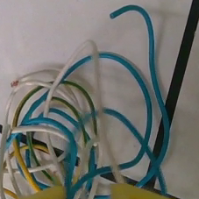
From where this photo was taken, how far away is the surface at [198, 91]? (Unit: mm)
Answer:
It's roughly 124 mm from the lens.
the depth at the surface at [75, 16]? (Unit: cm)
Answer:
The surface at [75, 16] sits about 14.4 cm away.
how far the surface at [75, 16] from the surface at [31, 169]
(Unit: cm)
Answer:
roughly 6.8 cm
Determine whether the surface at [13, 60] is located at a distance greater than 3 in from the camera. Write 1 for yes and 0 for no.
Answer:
1
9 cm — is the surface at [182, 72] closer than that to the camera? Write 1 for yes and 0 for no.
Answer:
0
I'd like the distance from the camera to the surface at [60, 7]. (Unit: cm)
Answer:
That's 14.7 cm.
